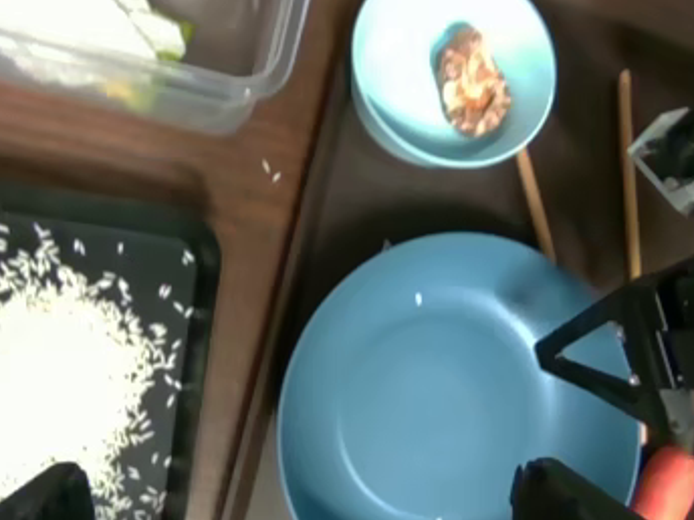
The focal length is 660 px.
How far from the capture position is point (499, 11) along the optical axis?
40.0cm

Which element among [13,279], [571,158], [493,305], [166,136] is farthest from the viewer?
[571,158]

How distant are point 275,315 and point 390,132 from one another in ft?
0.400

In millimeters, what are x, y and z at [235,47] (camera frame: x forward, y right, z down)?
(381, -66, -125)

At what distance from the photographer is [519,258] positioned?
0.381 m

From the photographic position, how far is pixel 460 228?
406 mm

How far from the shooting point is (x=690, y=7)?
18.80 inches

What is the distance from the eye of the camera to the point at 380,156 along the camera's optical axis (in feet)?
1.305

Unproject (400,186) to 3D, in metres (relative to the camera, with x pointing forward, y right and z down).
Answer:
(0.399, 0.032, -0.044)

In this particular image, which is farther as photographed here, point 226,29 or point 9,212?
point 226,29

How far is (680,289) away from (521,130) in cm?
15.1

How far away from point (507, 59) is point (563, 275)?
13.5 cm

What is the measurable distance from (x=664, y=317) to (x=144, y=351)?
25.0cm

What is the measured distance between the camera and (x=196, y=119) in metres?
0.353

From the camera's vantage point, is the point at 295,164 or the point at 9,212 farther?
the point at 295,164

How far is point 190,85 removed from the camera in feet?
0.929

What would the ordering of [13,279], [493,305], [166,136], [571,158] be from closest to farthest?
1. [13,279]
2. [166,136]
3. [493,305]
4. [571,158]

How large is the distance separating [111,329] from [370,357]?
0.143m

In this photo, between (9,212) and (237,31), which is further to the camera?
(237,31)

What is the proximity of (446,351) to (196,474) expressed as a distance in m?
0.158

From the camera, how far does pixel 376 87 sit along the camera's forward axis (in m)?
0.400

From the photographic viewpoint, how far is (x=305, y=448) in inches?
13.74

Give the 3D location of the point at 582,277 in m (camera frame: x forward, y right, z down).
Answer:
(0.425, 0.148, 0.011)
